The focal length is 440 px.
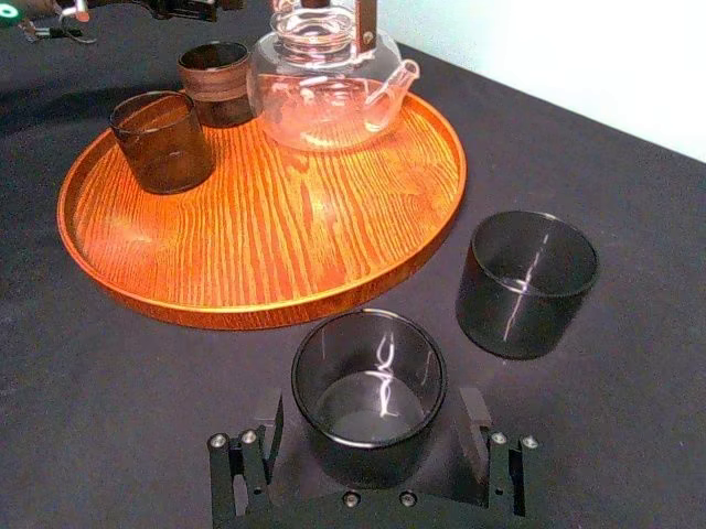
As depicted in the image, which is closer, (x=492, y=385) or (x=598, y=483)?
(x=598, y=483)

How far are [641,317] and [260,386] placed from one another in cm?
23.0

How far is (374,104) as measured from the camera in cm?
35.1

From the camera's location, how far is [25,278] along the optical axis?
12.01 inches

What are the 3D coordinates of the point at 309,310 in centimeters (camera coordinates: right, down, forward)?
(-2.8, 2.3, 26.1)

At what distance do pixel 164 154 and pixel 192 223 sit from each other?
56 millimetres

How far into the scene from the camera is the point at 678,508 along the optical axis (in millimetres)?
193

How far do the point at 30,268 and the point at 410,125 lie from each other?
0.337 metres

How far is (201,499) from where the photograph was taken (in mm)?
203

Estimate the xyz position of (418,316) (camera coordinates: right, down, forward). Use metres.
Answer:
(0.039, 0.028, 0.270)

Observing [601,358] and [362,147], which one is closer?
[601,358]

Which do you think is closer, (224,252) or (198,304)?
(198,304)

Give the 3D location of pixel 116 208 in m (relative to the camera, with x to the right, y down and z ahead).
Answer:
(-0.192, -0.050, 0.347)

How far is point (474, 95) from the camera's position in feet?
1.501

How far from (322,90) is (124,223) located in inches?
7.39

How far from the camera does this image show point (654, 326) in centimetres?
25.7

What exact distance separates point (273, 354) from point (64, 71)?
1.737ft

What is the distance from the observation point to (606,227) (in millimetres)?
315

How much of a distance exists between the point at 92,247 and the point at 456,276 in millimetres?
263

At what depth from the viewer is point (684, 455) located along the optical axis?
20.8 cm

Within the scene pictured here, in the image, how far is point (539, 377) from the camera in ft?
0.782

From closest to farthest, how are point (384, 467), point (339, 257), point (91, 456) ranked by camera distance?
1. point (384, 467)
2. point (91, 456)
3. point (339, 257)

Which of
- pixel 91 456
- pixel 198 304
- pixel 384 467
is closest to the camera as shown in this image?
pixel 384 467
